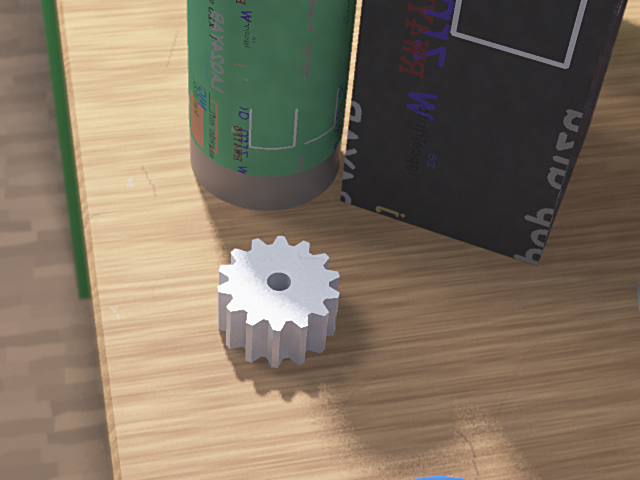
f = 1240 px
Report the depth value at the point at column 600, row 267. (in millimetres)
Answer: Roughly 376 mm
how far the gear located at column 277, row 301 from the point at column 14, row 416
(in millimetres)
Answer: Roughly 786 mm
What depth does the camera see the gear located at column 277, row 301 at (millimetres)?
Answer: Roughly 337 mm
camera to the point at column 460, row 62 distance pls
(in millimetres)
Answer: Roughly 331 mm
